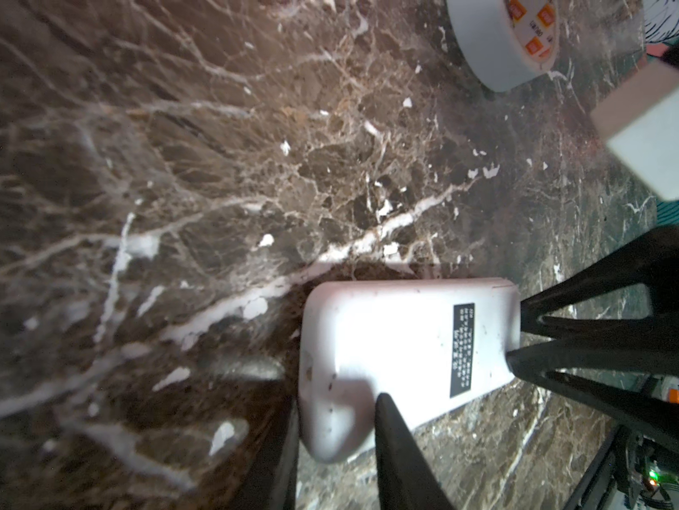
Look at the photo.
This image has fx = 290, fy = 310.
Where does the white tape roll at 497,48 sit laterally compared with the fingertips?
1. 9.1 cm to the right 2. 9.1 cm to the left

1

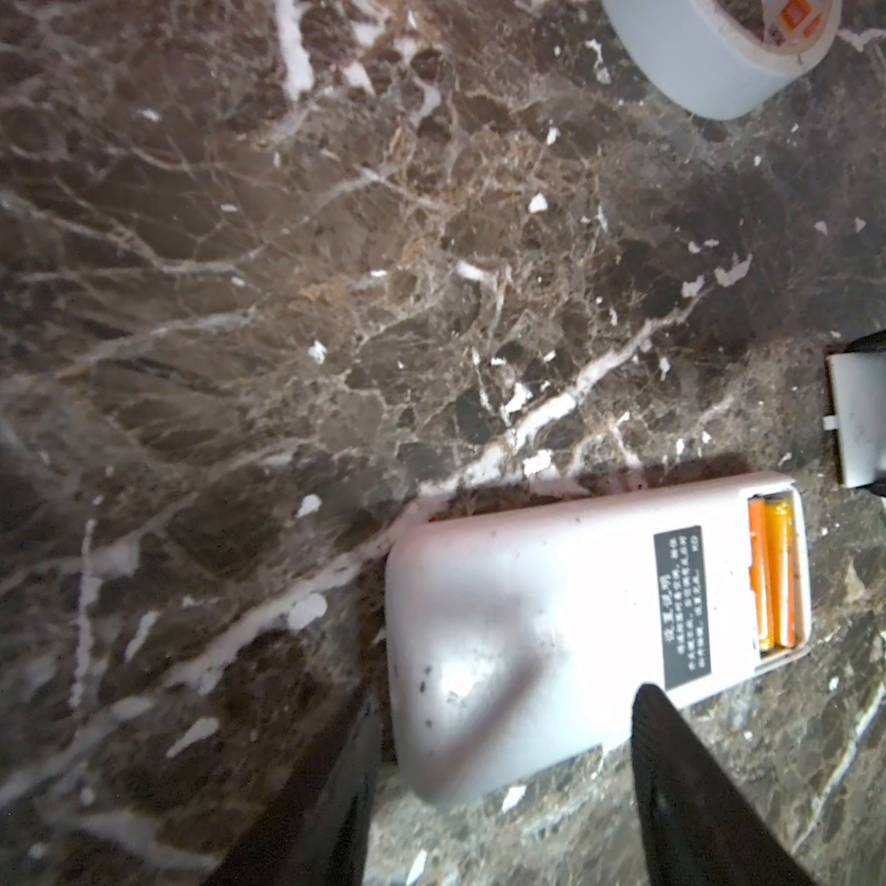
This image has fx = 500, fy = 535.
Where does the remote control at 537,613 sit laterally compared with the fingertips?

0.9 cm to the right

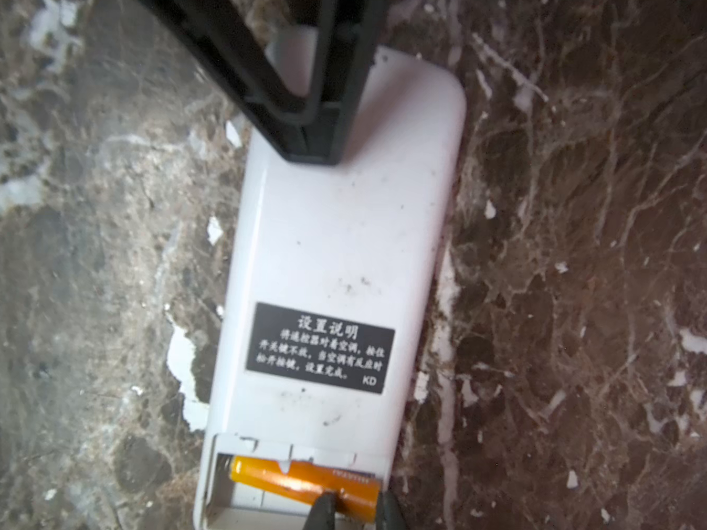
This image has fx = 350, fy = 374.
Where does the remote control at 343,245 sit laterally compared with the fingertips?

0.1 cm to the left

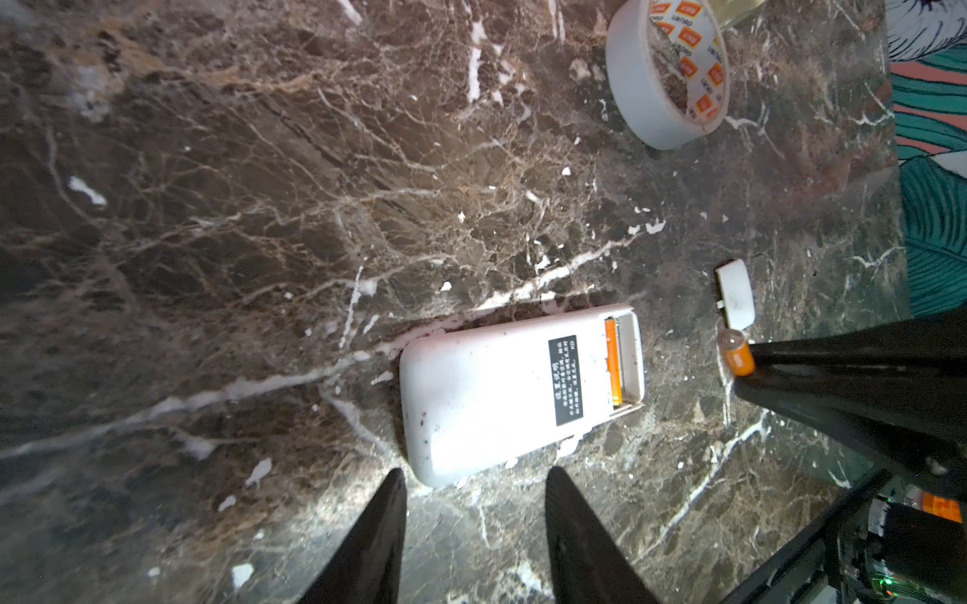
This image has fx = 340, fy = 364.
Where does the small white battery cover at 736,296 sit laterally compared with the fingertips?
1. 20.1 cm to the right 2. 20.1 cm to the left

1

